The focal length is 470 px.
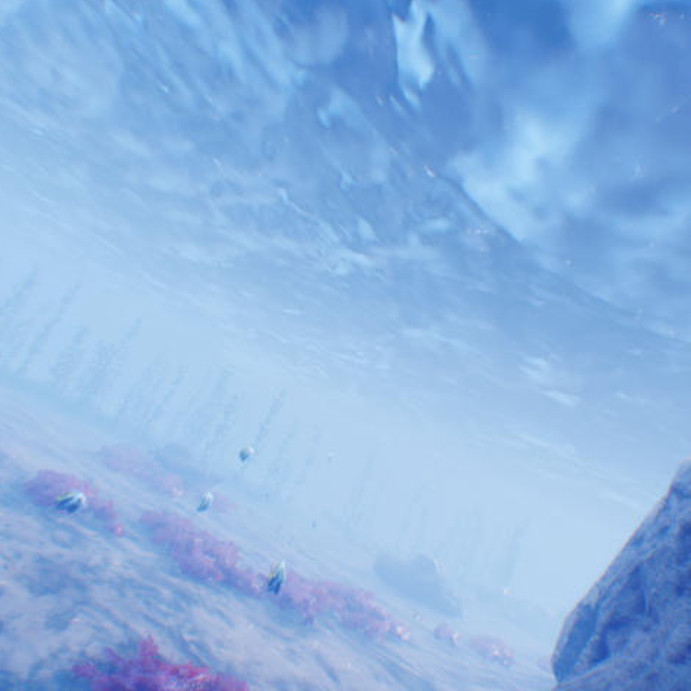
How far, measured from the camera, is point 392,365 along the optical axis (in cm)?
3394

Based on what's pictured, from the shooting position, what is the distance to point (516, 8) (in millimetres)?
9076

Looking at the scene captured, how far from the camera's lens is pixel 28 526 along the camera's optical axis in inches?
370

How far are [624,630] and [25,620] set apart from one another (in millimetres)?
8650

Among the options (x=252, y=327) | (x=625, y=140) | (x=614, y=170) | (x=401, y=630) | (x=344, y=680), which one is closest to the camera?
(x=344, y=680)

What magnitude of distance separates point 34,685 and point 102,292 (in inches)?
2581

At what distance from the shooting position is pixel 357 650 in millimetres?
11503

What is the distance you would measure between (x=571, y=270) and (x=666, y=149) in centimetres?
536

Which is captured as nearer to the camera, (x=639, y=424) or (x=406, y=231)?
(x=406, y=231)

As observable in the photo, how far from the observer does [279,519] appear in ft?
95.5

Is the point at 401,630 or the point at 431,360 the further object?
the point at 431,360

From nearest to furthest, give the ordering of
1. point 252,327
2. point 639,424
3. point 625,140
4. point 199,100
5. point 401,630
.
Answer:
point 625,140 → point 401,630 → point 199,100 → point 639,424 → point 252,327

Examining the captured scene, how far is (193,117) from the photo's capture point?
16924 millimetres

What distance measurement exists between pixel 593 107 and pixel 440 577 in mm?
23007

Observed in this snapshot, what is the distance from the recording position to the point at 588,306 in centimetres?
1660

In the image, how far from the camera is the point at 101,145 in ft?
73.1

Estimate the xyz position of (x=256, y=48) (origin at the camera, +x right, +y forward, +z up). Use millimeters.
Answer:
(-2386, 12783, 7887)

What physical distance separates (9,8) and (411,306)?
18.6 meters

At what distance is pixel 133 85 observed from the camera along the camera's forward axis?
1677 centimetres

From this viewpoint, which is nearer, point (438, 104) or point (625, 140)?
point (625, 140)

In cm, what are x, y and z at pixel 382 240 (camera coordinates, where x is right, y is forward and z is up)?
(144, 1876, 414)

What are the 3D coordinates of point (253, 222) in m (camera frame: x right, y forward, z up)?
(-4.41, 22.55, 5.82)

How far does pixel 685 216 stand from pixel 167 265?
3321 cm
